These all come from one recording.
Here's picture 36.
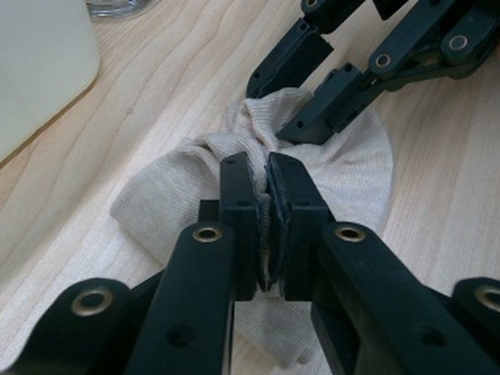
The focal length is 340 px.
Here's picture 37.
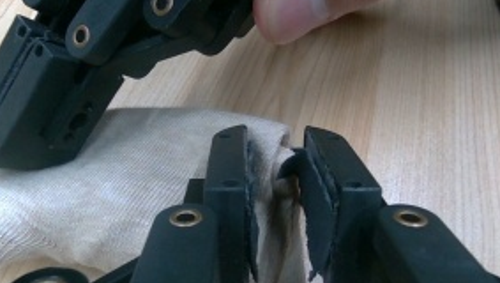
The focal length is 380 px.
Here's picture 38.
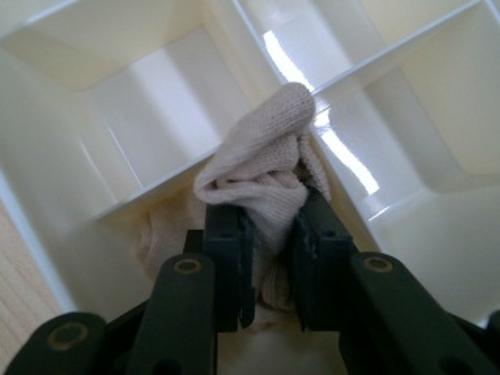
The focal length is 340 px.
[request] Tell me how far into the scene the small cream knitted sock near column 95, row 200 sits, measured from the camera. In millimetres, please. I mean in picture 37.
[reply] around 91 millimeters
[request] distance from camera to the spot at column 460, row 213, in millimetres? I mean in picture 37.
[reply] around 129 millimeters
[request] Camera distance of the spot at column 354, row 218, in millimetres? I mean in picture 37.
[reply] around 74 millimeters
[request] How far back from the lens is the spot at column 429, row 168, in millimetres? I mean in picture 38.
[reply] around 145 millimeters
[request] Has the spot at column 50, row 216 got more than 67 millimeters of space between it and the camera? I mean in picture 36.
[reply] yes
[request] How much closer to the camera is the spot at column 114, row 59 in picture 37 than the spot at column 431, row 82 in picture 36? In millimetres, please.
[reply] 101 millimeters
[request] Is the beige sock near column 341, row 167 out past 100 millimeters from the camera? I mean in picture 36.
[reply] yes
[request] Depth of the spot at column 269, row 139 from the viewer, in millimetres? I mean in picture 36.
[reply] around 137 millimeters
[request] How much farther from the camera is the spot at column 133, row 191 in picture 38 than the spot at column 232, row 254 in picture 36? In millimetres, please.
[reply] 68 millimeters
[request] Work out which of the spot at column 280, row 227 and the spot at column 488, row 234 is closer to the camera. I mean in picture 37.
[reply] the spot at column 280, row 227
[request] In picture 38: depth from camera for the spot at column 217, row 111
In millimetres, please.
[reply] around 140 millimeters
